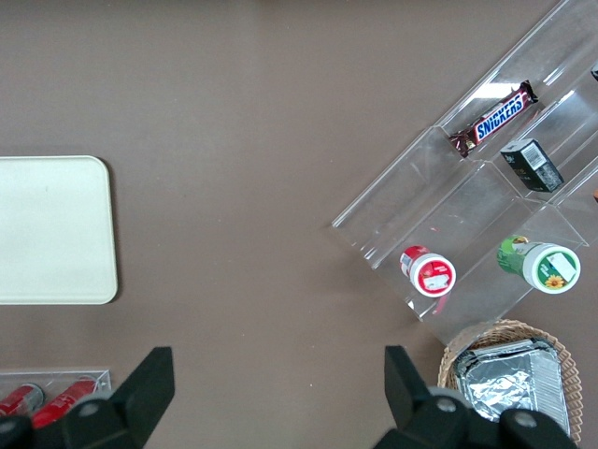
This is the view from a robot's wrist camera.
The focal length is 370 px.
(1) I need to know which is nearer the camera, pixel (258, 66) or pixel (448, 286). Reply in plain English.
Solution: Pixel (448, 286), by the look of it.
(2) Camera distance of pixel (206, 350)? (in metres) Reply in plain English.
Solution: Maybe 0.658 metres.
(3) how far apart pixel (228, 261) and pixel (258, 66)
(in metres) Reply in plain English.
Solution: They're about 0.321 metres apart.
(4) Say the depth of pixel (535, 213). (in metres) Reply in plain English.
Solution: It's 0.544 metres away.
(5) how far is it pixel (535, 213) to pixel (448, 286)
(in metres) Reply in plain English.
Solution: Around 0.231 metres.
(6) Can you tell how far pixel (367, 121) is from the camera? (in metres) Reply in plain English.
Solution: Its depth is about 0.595 metres.
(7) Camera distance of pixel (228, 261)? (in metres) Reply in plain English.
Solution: Roughly 0.634 metres.
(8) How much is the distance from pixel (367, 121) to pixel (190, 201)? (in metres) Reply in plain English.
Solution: They're about 0.321 metres apart.
